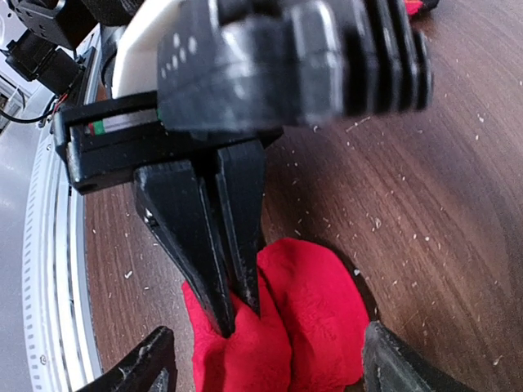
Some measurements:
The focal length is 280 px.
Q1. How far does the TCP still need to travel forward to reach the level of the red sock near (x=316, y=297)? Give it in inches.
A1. Roughly 1.2 inches.

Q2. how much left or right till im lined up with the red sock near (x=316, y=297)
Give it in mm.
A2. Right: 23 millimetres.

